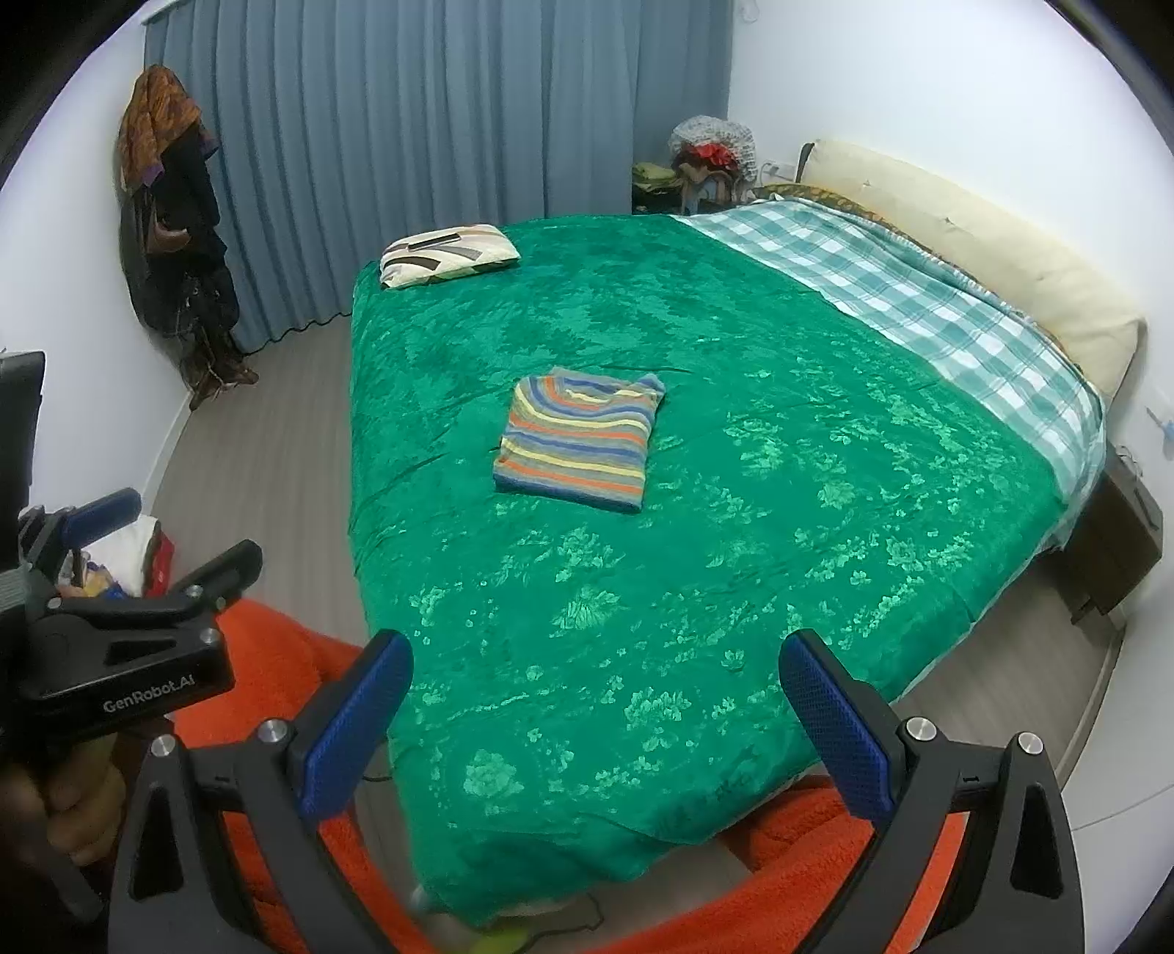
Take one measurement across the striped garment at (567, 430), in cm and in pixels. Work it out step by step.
Real span: about 20.7 cm
Edges: (507, 420), (649, 446)
Apparent span = sqrt((649 - 507)^2 + (446 - 420)^2) = 144 px
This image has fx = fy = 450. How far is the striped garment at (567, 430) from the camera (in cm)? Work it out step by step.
Depth = focal length * real span / apparent span = 450 * 20.7 / 144 = 64.7 cm
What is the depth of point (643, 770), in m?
0.329
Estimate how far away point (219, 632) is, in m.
0.095
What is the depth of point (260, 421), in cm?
145.4
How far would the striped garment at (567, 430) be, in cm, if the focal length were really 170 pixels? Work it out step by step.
Depth = focal length * real span / apparent span = 170 * 20.7 / 144 = 24.4 cm
